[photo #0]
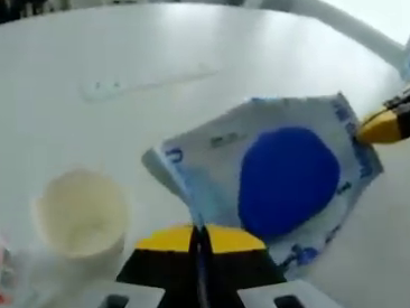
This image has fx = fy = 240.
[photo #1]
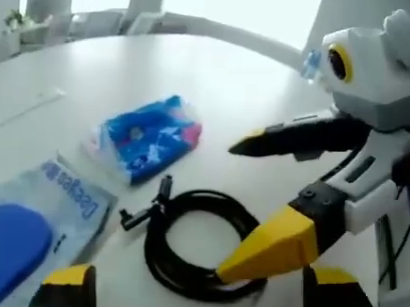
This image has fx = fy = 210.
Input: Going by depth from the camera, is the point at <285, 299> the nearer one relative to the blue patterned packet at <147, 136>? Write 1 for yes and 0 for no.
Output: 1
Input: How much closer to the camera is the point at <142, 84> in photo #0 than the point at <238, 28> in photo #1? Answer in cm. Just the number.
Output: 159.6
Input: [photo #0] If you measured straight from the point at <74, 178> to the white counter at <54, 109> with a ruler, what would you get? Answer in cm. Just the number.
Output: 21.6
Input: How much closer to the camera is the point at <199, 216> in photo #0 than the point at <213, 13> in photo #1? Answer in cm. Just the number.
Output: 191.9
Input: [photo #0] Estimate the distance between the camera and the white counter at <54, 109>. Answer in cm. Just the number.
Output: 30.8
